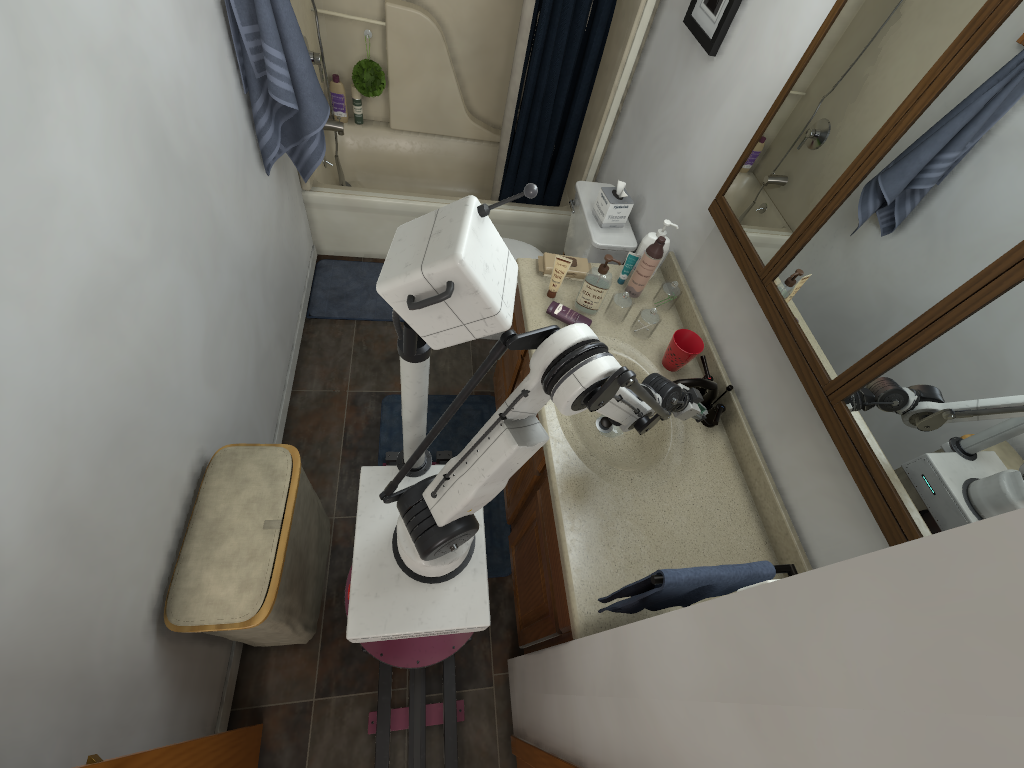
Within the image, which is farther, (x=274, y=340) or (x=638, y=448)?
(x=274, y=340)

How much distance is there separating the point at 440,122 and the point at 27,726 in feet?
9.64

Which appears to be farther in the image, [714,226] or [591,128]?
[591,128]

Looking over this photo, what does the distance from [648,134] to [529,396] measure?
1691 millimetres

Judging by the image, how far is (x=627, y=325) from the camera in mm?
1551

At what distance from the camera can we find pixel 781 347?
118.9cm

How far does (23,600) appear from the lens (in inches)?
27.15

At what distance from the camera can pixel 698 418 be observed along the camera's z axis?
1199mm

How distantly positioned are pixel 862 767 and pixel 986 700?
129 mm

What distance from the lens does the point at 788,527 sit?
1.14 metres

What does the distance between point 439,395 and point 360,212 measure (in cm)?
109.4

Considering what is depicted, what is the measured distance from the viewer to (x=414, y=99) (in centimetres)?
260.0

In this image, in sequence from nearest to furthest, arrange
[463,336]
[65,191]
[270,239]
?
1. [463,336]
2. [65,191]
3. [270,239]

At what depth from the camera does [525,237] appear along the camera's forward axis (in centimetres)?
267.0

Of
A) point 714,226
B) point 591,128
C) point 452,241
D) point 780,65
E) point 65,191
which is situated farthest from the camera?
point 591,128

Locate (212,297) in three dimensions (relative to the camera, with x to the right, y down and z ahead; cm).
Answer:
(-87.1, -25.2, 131.2)

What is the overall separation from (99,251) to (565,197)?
2.33 m

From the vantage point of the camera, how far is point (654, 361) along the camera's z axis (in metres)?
1.48

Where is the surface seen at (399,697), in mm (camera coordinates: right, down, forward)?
(-386, 1076, 1548)

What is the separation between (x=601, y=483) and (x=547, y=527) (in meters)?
0.21

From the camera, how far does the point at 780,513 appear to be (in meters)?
1.16

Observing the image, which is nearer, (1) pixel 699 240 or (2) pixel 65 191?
(2) pixel 65 191

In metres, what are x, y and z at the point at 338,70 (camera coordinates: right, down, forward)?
(-0.965, -1.744, 2.508)
